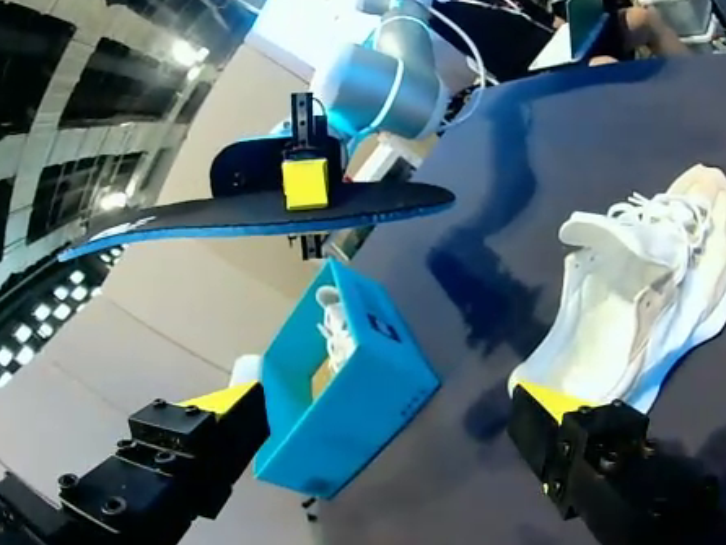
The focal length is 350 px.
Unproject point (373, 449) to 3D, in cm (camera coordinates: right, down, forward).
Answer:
(1.2, 26.9, 47.4)

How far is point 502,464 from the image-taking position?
0.30 metres

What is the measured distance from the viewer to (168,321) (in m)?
2.24

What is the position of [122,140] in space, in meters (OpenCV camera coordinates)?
(-4.753, -2.468, 5.155)

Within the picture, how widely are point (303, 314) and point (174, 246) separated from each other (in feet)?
7.09

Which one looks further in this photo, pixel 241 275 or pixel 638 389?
pixel 241 275

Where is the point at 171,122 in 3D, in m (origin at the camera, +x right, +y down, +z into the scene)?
(-3.697, -2.766, 5.368)

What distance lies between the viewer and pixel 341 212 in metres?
0.17

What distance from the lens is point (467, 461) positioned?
1.114ft

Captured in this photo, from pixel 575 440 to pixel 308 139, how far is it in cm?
24.5

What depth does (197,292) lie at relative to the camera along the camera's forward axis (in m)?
2.44

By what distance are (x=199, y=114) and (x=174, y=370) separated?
5.864 feet

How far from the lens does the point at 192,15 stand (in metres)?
4.24

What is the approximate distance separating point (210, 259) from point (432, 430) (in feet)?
8.34

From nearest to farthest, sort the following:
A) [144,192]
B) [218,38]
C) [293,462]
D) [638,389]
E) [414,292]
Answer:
[638,389] < [293,462] < [414,292] < [218,38] < [144,192]

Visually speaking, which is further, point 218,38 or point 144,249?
point 218,38

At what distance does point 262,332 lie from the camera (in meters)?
2.64

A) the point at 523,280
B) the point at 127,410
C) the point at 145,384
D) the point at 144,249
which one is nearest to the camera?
the point at 523,280

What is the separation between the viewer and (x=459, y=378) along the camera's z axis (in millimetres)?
428

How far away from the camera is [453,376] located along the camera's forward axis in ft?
1.45

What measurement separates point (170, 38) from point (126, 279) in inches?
198.28

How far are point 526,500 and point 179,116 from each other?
6985 millimetres

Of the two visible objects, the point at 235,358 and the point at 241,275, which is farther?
the point at 241,275
